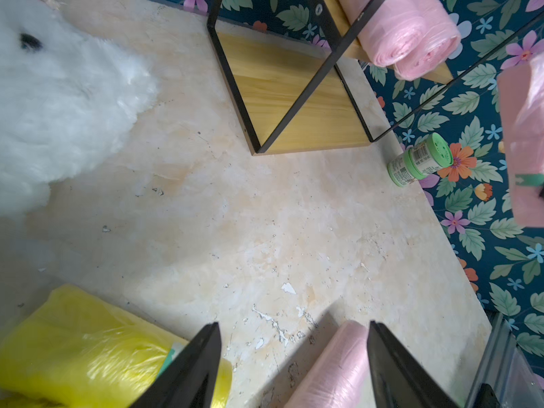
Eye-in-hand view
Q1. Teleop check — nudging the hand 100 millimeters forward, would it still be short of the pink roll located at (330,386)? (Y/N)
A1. N

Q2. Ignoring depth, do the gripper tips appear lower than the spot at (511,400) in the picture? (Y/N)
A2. N

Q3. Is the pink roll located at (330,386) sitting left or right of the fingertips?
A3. Right

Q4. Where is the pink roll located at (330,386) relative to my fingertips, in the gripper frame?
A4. Right by 31 millimeters, down by 155 millimeters, forward by 60 millimeters

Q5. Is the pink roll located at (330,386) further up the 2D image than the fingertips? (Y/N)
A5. N

